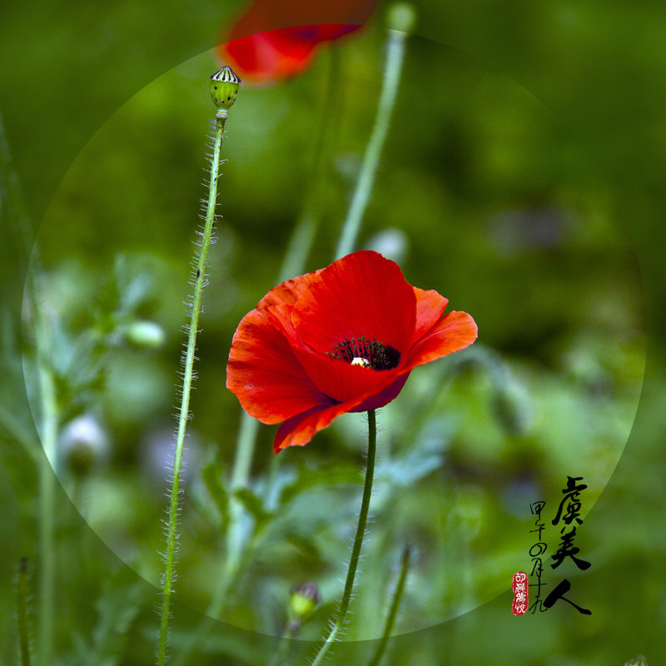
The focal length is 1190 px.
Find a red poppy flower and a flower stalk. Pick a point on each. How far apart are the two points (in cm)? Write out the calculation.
Red poppy flower: pixel (336, 344), depth ≈ 32.9 cm
Flower stalk: pixel (375, 141), depth ≈ 42.5 cm
Offset in the image plane ≈ 7.3 cm
Depth offset = 42.5 - 32.9 = 9.6 cm
Total distance = √(offset in the image plane² + depth offset²) = √(7.3² + 9.6²) = 12.1 cm
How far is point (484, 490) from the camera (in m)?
0.49
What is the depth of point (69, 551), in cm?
47.5
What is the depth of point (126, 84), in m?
0.41
